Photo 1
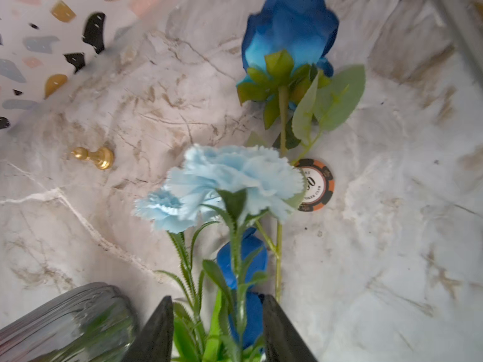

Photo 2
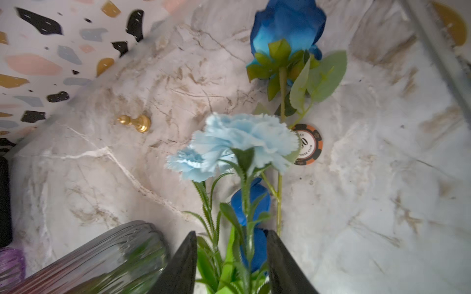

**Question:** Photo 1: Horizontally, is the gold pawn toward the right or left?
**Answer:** left

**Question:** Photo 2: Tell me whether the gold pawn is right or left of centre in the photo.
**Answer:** left

